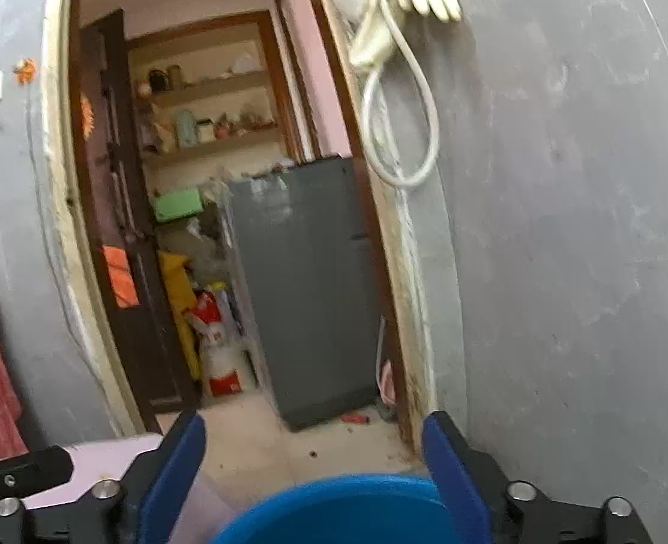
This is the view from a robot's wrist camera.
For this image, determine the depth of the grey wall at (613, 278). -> about 41.3 cm
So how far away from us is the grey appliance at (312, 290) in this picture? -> about 116.0 cm
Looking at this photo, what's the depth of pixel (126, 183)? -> about 137.3 cm
